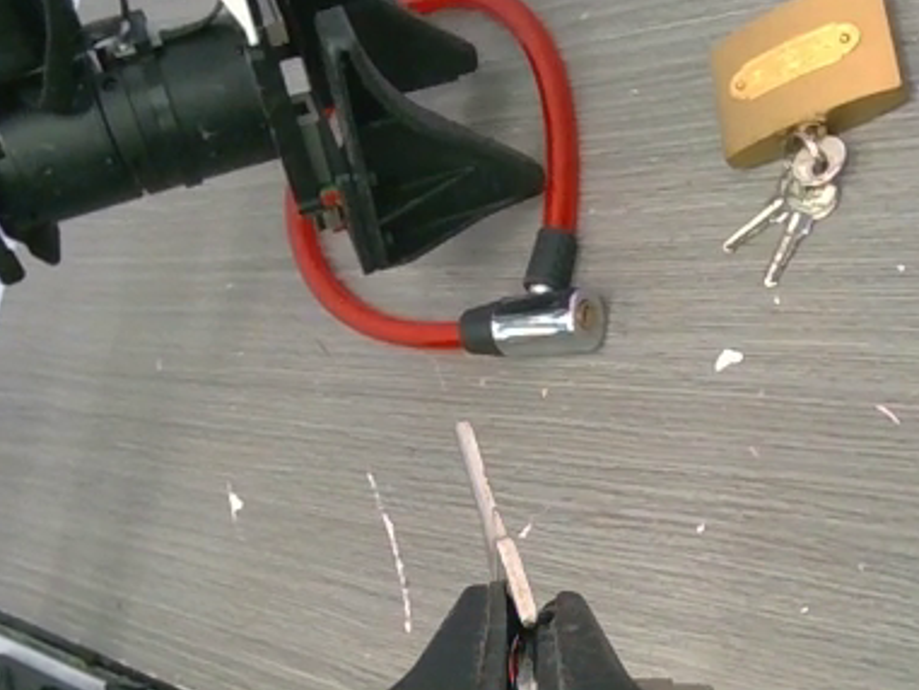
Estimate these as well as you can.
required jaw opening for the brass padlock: 6.4 centimetres.
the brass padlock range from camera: 36.8 centimetres.
